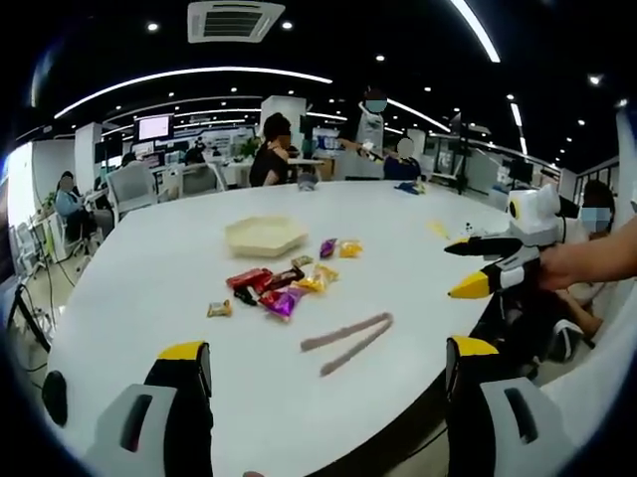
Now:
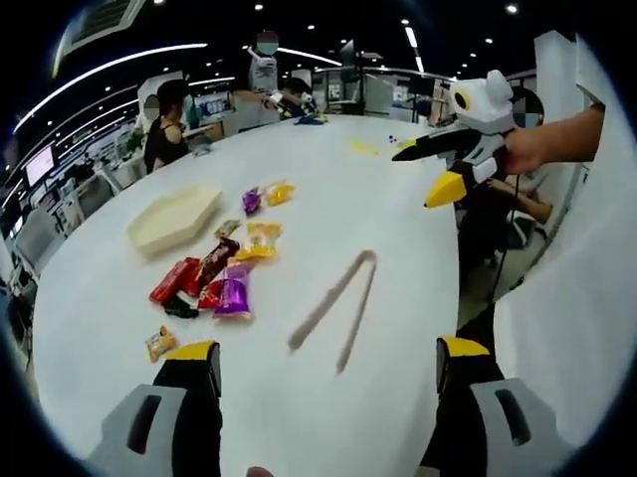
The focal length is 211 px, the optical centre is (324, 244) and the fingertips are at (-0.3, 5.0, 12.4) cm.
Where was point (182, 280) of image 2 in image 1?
[255, 280]
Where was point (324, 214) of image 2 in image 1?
[375, 277]
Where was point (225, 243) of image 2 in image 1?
[295, 271]
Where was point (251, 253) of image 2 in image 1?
[309, 284]
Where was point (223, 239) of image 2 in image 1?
[295, 267]
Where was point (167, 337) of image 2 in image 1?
[228, 307]
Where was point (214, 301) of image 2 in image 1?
[270, 302]
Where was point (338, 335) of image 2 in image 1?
[334, 355]
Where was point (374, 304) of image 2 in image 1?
[373, 350]
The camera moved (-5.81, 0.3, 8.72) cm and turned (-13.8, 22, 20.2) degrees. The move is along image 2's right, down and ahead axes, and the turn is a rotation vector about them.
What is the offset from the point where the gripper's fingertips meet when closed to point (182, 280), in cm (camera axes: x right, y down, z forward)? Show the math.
Same point in image 1: (255, 280)
Lens distortion: too large to triangulate
Depth ≈ 21.7 cm
Right of the camera ≈ -17.6 cm
Down from the camera ≈ 4.5 cm
Offset = (right, down, depth) - fingertips = (-17.6, 4.5, 21.7) - (-0.3, 5.0, 12.4) = (-17.3, -0.5, 9.3) cm
Between the fingers? no
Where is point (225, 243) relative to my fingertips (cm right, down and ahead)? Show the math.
Same point in image 1: (295, 271)
Lens distortion: too large to triangulate
Depth ≈ 26.2 cm
Right of the camera ≈ -13.3 cm
Down from the camera ≈ 0.0 cm
Offset = (right, down, depth) - fingertips = (-13.3, 0.0, 26.2) - (-0.3, 5.0, 12.4) = (-13.0, -5.0, 13.8) cm
Between the fingers? no
